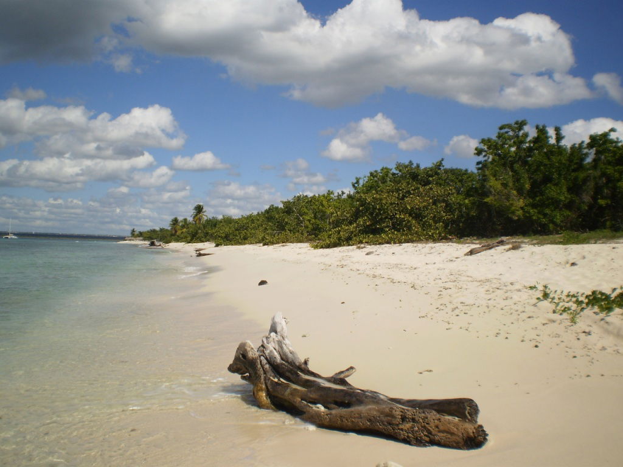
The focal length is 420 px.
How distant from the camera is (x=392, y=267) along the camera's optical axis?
14.6m

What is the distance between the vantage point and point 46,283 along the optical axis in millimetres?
18281

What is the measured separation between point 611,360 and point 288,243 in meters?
33.7

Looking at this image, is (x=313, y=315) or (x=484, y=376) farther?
(x=313, y=315)

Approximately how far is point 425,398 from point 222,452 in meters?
2.21

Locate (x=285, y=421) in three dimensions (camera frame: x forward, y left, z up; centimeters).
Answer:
(439, 27, -197)

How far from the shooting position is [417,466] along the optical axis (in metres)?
3.26

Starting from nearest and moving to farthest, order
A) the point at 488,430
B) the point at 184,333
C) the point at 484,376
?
the point at 488,430
the point at 484,376
the point at 184,333

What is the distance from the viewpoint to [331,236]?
27.6m

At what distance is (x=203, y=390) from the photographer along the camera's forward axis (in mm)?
5461

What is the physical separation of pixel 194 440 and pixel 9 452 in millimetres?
1731

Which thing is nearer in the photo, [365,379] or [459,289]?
[365,379]

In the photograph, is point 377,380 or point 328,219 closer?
point 377,380

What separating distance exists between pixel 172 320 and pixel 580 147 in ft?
61.4

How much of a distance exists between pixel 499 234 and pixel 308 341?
1623cm

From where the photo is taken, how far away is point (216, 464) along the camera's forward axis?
11.8 ft

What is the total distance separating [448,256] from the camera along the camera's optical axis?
1534cm

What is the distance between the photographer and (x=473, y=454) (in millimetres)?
3373

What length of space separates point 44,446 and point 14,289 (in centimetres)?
1496

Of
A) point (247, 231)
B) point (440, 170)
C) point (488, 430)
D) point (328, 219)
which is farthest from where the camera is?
point (247, 231)

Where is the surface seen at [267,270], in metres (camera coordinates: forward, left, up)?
(19.67, 2.07, -1.76)

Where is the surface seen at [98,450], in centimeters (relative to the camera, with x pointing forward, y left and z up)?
(393, 199, -204)

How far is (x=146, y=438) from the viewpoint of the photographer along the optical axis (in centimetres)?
416
